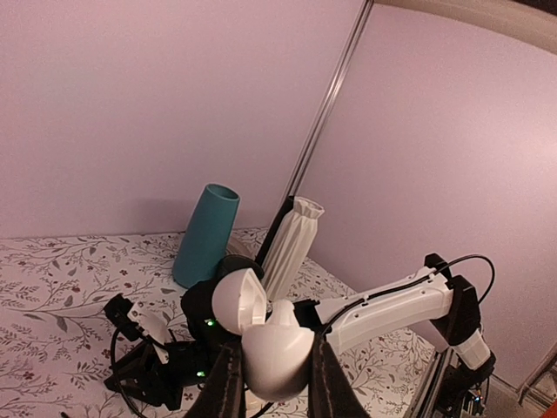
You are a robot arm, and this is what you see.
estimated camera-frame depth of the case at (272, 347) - 8.0 centimeters.
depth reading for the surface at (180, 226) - 79.5 centimeters.
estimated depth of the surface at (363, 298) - 35.2 centimeters.
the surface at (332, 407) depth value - 5.8 centimeters.
